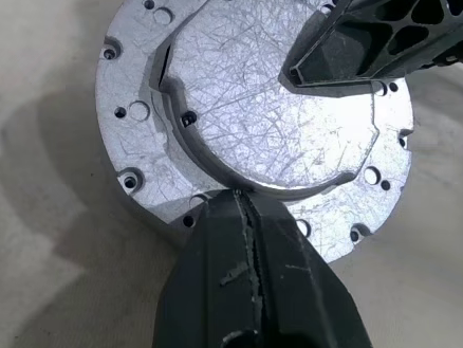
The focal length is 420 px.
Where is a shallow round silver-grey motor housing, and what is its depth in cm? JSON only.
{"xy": [202, 114], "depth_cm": 10.1}
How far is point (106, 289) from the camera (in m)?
0.112
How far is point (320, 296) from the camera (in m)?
0.061
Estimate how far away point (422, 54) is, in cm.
11.8
